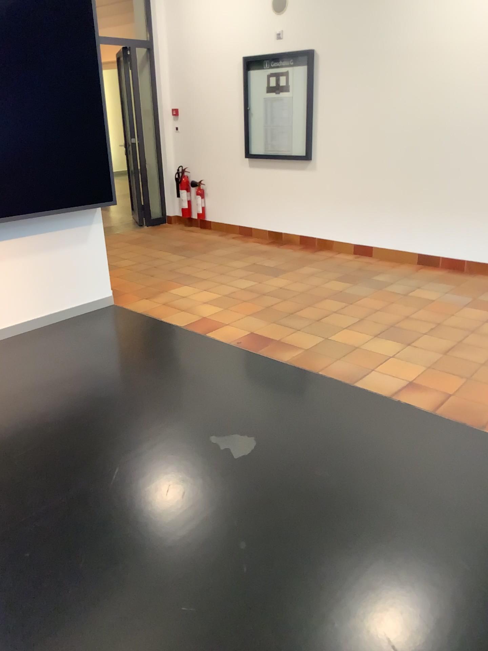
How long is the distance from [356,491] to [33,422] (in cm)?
169

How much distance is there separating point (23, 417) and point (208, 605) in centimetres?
161

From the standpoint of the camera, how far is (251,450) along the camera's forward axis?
2.58 metres

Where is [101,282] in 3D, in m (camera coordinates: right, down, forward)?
(-1.19, -0.30, 4.54)

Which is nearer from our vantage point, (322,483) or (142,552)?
(142,552)

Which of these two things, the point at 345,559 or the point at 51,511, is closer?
the point at 345,559

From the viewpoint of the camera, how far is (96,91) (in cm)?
381

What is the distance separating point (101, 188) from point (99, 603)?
9.92 ft

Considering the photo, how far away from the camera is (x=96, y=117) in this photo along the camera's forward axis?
3867 mm

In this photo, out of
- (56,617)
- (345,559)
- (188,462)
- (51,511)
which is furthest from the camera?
(188,462)

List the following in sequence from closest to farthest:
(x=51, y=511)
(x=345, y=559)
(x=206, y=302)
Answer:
1. (x=345, y=559)
2. (x=51, y=511)
3. (x=206, y=302)

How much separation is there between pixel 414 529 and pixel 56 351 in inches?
103

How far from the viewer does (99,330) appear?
403cm

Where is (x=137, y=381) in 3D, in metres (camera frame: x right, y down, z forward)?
(-0.64, 0.38, 3.27)

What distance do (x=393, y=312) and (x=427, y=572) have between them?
2614mm

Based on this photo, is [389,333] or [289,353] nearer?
[289,353]

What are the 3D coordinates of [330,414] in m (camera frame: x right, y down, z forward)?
(0.47, 0.51, 2.88)

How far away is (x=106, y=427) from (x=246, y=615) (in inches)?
52.6

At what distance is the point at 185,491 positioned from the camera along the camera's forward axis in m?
2.31

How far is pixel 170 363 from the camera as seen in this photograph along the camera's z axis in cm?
349

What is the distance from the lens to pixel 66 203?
381 centimetres

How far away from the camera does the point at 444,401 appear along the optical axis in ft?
9.73

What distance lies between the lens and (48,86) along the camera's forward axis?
3.56 m
